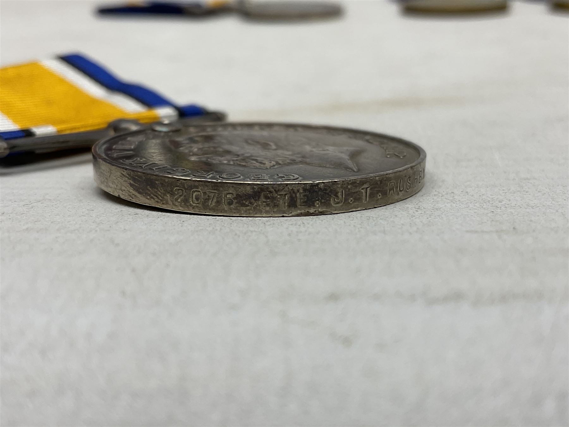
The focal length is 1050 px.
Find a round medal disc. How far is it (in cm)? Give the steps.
Position in the image: (259, 168)
Edges: (95, 165), (423, 170)
Size in the image = sqrt((423 - 95)^2 + (170 - 165)^2) = 328 px
True size ≈ 3.6 cm
Distance from the camera = focal length * true size / size in the image = 1050 * 3.6 / 328 = 11.5 cm
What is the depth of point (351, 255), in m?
0.103
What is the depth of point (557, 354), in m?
0.097
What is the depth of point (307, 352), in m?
0.095
